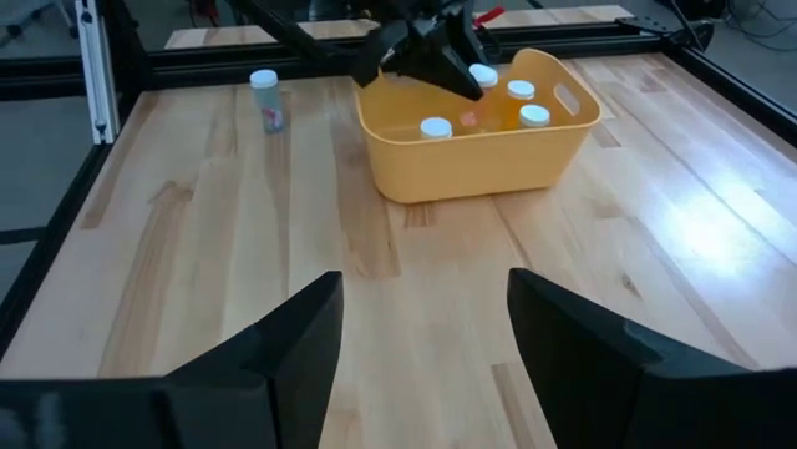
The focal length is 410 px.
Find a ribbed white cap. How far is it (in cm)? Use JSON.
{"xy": [536, 116], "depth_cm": 35.2}
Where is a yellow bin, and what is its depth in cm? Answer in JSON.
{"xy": [507, 161], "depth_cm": 33.2}
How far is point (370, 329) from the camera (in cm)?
28.0
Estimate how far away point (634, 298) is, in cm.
29.9
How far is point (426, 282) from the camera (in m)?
0.31
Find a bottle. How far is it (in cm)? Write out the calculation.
Position in the image: (436, 126)
Edge pixels: (420, 128), (451, 128)
Size in the image = 451 - 420 = 31 px
True size ≈ 2.6 cm
Distance from the camera = focal length × true size / size in the image = 410 × 2.6 / 31 = 34.4 cm
